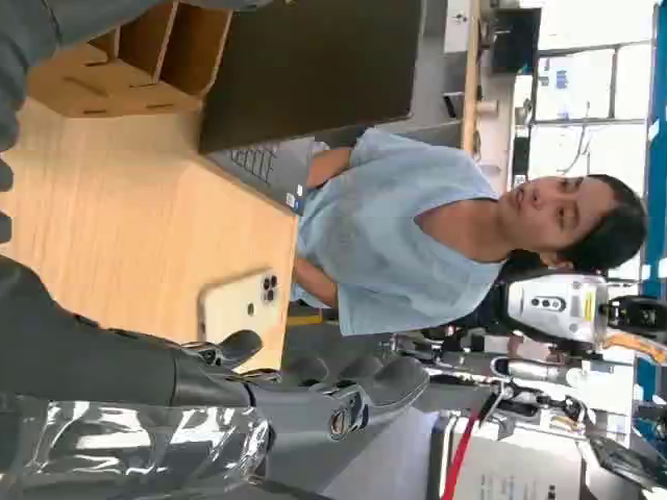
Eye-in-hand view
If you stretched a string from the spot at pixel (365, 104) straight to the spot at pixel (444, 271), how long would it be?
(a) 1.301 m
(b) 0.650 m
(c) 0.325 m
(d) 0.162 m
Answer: (b) 0.650 m
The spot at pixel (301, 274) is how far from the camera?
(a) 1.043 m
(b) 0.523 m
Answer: (a) 1.043 m
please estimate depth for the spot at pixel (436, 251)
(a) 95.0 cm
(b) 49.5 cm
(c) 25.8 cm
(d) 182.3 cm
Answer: (a) 95.0 cm
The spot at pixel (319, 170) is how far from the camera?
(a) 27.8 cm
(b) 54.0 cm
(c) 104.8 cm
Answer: (c) 104.8 cm
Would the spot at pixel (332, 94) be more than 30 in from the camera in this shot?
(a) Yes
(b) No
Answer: (b) No
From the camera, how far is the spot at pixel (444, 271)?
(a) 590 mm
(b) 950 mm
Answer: (b) 950 mm
